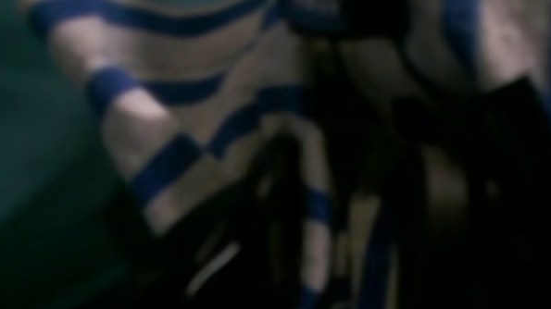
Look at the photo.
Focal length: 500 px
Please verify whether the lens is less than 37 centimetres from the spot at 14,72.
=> yes
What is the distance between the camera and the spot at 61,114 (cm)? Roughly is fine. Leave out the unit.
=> 15
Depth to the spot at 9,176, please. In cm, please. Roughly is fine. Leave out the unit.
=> 15
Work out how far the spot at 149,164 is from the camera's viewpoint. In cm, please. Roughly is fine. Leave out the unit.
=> 12
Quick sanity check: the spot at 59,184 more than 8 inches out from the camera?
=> no
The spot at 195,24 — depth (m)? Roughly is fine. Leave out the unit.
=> 0.14
